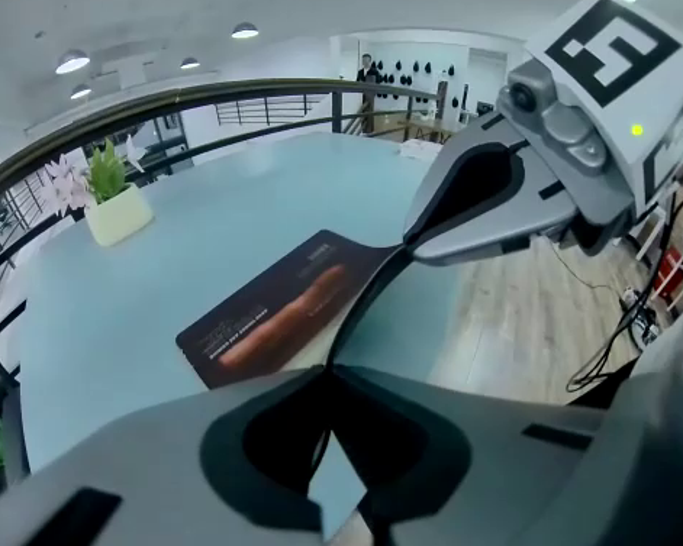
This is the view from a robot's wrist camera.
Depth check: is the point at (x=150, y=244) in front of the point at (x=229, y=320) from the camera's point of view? no
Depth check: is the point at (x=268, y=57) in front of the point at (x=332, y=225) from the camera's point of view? no
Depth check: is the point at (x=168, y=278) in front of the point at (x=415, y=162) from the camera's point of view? yes
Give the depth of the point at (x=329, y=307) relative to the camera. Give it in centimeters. 21.5 cm
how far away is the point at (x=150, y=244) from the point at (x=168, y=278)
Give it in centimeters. 11.3 cm
